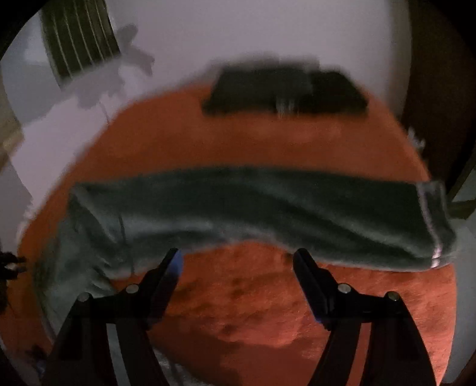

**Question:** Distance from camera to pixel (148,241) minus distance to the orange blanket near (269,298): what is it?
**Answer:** Roughly 8.4 centimeters

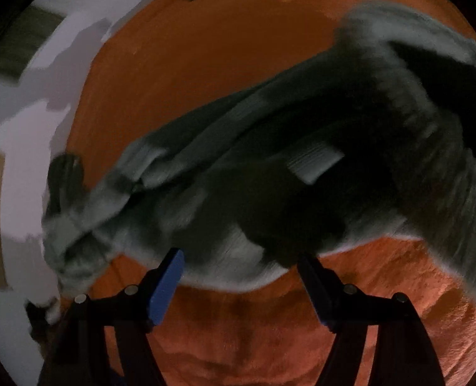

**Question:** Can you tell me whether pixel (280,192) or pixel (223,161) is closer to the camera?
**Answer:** Pixel (280,192)

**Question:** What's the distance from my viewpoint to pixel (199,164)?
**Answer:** Roughly 13.4 centimeters

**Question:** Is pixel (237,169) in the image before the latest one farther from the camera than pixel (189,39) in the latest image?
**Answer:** Yes

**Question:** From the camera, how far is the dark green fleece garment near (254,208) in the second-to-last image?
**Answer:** Roughly 30.0 centimeters

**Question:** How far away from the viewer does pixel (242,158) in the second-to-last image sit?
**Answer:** Roughly 39.0 centimeters

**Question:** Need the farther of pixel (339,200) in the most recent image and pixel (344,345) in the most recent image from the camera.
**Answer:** Pixel (339,200) in the most recent image

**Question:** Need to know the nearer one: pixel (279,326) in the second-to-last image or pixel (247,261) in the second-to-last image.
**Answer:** Pixel (279,326) in the second-to-last image

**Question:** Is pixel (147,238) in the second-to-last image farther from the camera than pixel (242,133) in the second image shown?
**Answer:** Yes

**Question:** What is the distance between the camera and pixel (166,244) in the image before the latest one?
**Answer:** Roughly 28.9 centimeters

